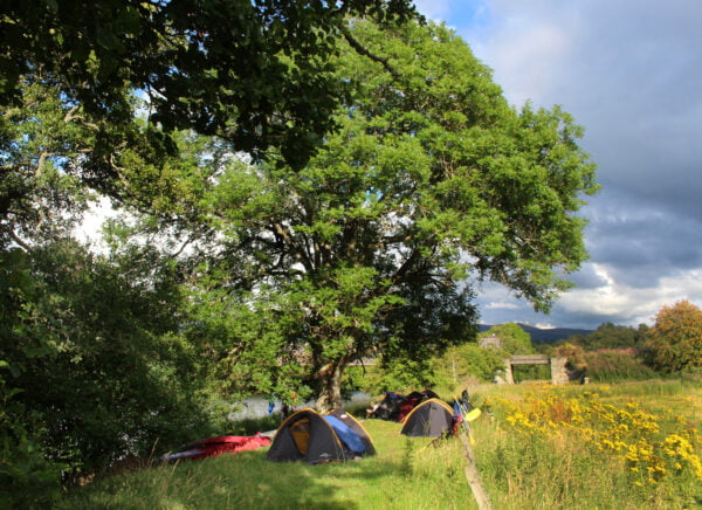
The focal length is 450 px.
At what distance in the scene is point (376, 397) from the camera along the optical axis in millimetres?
29781

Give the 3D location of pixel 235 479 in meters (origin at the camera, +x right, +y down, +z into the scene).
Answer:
(-1.93, 3.76, 7.56)

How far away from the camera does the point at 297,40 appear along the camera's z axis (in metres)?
3.95

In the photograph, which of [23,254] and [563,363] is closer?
[23,254]

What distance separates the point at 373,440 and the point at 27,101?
1313 cm

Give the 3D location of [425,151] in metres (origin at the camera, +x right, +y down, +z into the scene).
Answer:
(2.28, -3.18, 13.84)

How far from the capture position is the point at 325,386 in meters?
16.2

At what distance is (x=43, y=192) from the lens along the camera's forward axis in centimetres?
1142

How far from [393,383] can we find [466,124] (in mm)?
9497

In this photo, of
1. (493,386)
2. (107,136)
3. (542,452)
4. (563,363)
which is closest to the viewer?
(107,136)

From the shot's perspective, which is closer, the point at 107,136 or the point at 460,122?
the point at 107,136

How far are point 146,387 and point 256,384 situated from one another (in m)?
5.00

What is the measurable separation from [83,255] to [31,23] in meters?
6.56

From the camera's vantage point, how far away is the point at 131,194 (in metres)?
13.2

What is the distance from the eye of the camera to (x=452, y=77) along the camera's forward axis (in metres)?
14.1

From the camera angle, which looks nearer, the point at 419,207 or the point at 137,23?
the point at 137,23

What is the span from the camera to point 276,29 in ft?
11.9

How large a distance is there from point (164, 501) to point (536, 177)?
11.5 meters

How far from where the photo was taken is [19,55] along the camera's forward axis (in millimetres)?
3572

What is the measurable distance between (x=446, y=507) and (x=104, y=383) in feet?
20.6

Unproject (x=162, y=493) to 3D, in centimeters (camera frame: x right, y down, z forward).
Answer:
(-245, 309, 585)

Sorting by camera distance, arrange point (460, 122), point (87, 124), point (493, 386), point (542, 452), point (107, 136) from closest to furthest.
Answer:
point (107, 136) → point (542, 452) → point (87, 124) → point (460, 122) → point (493, 386)

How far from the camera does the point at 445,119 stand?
14445 millimetres
